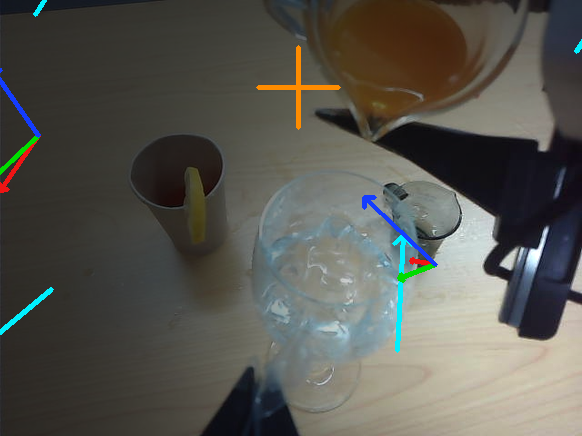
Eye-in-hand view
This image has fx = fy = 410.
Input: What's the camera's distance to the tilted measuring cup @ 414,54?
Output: ~0.128 metres
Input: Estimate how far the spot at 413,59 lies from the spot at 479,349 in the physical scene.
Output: ~0.286 metres
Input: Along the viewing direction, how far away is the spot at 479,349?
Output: ~0.340 metres
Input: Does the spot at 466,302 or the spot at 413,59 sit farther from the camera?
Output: the spot at 466,302
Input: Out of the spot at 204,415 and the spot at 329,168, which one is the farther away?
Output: the spot at 329,168
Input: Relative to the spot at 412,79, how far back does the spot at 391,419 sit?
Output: ~0.182 metres
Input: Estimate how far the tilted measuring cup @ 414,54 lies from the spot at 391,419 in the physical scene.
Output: ~0.273 metres
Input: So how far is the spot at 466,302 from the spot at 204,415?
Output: ~0.235 metres
